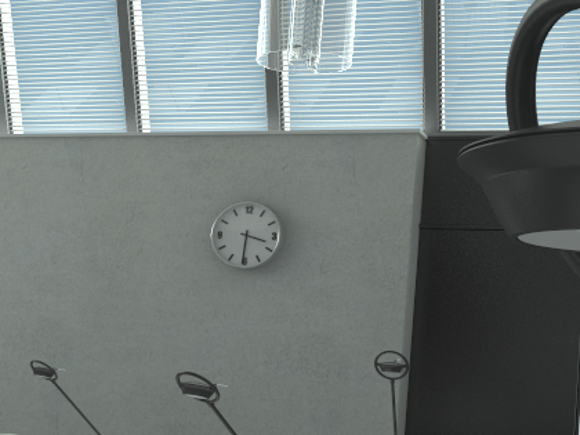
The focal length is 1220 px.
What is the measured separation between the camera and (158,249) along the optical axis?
25.0ft

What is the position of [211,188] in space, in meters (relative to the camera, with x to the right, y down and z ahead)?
(-0.48, -0.18, 7.58)

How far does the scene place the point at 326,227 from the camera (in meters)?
7.31

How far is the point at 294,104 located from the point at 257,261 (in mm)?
1058

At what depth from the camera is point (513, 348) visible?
7.06 metres

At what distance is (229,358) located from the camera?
736 centimetres

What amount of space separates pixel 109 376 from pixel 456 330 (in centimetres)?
216

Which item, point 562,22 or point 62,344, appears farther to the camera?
point 62,344

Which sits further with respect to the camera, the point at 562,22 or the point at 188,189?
the point at 188,189

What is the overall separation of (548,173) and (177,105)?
761 centimetres

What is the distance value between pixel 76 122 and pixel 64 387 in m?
1.81

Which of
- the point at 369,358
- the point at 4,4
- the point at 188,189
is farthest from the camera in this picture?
the point at 4,4

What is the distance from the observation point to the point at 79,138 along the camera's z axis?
795cm

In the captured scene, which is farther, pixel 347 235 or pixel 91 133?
pixel 91 133

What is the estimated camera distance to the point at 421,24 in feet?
24.1

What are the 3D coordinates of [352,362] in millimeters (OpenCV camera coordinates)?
(362, 841, 7121)

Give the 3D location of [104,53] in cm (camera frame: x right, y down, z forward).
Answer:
(-122, -108, 806)

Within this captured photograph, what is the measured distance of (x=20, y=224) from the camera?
7976mm

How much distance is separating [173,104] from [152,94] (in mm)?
159

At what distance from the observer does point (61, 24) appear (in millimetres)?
8089

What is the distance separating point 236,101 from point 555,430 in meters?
2.79

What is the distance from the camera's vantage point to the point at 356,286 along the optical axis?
23.6 ft

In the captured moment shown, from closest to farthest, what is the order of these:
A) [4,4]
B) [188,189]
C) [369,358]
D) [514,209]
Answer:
1. [514,209]
2. [369,358]
3. [188,189]
4. [4,4]
